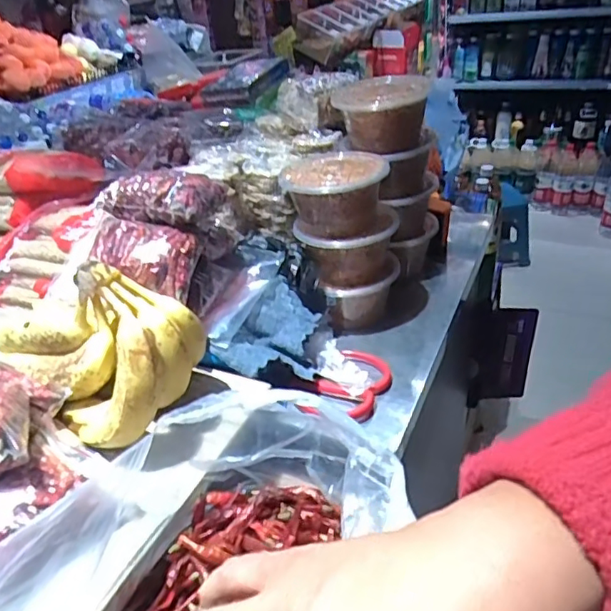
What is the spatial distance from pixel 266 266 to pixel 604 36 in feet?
6.656

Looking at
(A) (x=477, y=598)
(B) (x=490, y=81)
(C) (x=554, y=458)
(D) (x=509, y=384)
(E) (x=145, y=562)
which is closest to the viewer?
(A) (x=477, y=598)

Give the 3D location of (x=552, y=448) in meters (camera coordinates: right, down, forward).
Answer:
(0.107, 0.062, 0.241)

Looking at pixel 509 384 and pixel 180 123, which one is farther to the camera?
pixel 509 384

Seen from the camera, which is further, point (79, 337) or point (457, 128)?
point (457, 128)

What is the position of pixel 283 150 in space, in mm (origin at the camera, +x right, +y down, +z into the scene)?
(-26, -187, 668)

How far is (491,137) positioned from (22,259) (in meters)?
2.325

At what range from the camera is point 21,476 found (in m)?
0.352

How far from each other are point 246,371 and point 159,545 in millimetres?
164

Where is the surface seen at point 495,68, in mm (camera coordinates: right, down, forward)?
(875, -1089, 2546)

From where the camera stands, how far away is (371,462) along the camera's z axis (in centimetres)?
32.1

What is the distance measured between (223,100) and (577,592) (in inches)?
34.11

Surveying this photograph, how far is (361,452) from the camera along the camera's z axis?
321mm

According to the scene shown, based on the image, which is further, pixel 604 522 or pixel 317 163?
pixel 317 163

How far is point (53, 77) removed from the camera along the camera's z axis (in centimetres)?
222.1

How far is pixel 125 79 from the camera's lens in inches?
102.15

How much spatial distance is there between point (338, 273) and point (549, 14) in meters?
2.075

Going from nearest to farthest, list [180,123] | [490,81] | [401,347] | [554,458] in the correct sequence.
[554,458] → [401,347] → [180,123] → [490,81]

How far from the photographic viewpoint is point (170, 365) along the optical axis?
40.8cm

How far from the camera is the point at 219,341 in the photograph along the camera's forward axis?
509mm

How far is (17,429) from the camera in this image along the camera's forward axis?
0.349m

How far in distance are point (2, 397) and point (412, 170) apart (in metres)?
0.467

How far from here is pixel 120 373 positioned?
14.92 inches
